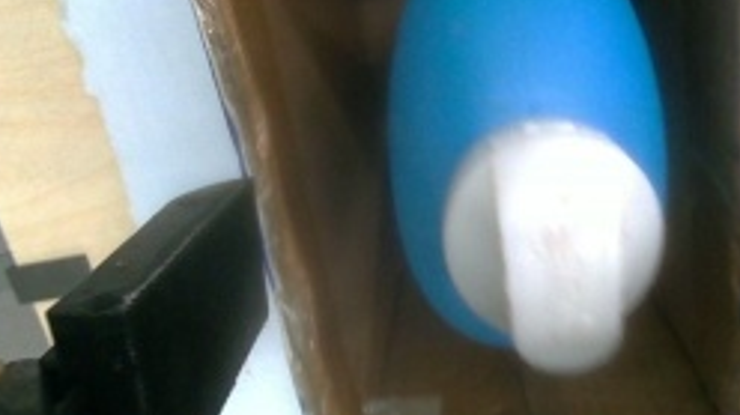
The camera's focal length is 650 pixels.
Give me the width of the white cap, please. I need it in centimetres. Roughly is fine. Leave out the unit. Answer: 3
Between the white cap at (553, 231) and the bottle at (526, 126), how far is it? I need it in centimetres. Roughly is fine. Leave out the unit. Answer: 2
